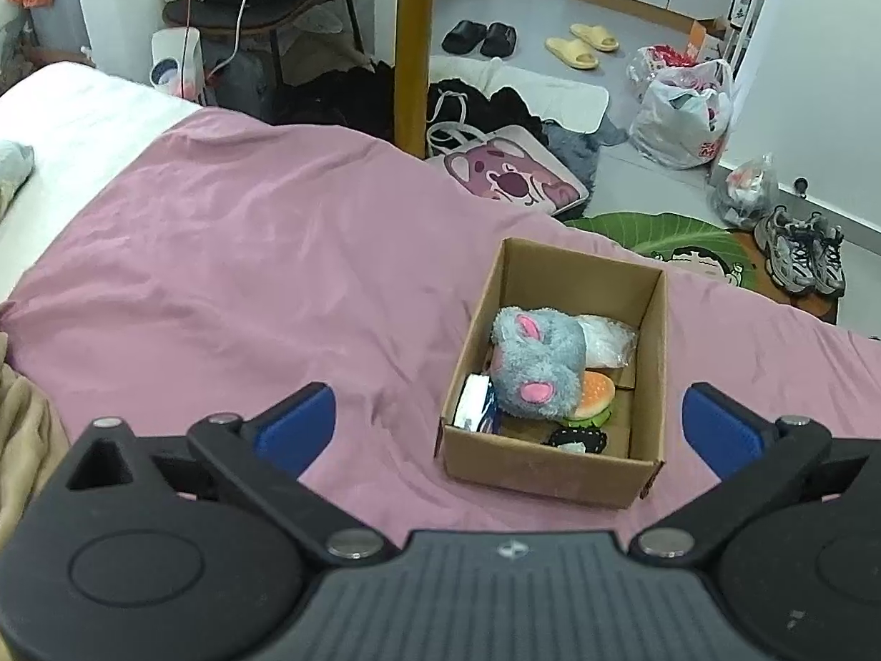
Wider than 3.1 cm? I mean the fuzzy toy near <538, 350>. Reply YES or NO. YES
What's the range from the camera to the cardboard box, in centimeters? About 48.9 cm
